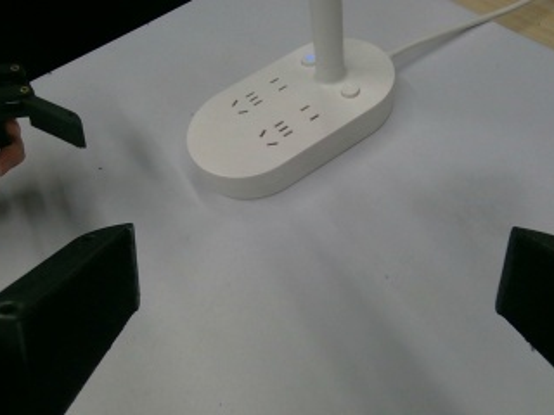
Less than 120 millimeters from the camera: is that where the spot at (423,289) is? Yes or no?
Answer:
no
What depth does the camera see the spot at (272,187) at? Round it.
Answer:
roughly 28 centimeters
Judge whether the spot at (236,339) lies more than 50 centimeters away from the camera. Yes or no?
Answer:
no
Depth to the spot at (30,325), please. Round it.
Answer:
roughly 6 centimeters
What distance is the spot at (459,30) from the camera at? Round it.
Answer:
roughly 35 centimeters
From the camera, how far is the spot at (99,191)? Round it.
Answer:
roughly 33 centimeters
